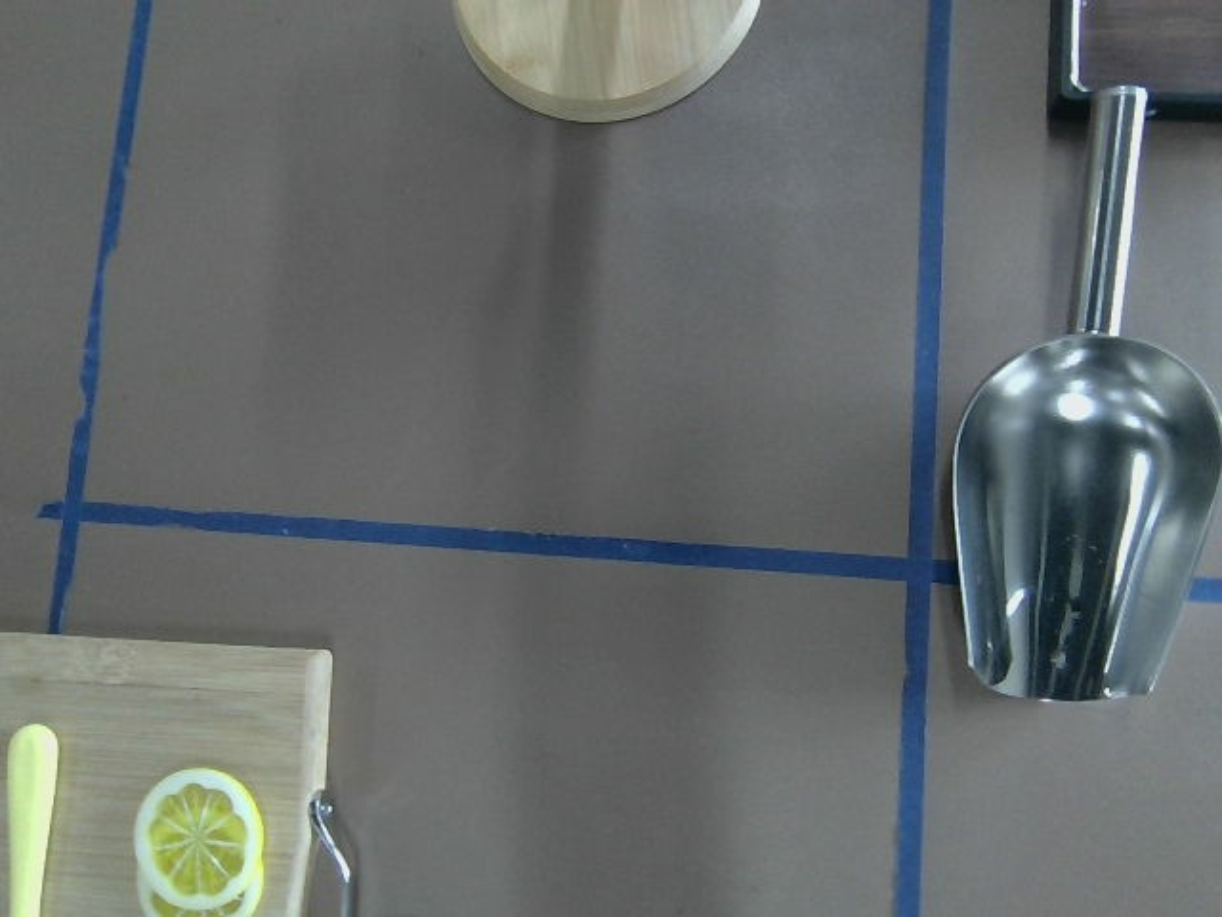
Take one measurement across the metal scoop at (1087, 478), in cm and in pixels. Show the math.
True size ≈ 19.7 cm
Edge pixels: (1087, 193), (1087, 698)
Apparent size = 698 − 193 = 505 px
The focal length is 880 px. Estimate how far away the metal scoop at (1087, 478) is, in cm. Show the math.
Depth = focal length × true size ÷ apparent size = 880 × 19.7 ÷ 505 = 34.3 cm
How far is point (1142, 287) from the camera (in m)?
0.38
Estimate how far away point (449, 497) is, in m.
0.41
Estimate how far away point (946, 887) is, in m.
0.36
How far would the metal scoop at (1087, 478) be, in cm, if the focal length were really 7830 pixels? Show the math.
Depth = focal length × true size ÷ apparent size = 7830 × 19.7 ÷ 505 = 305.4 cm
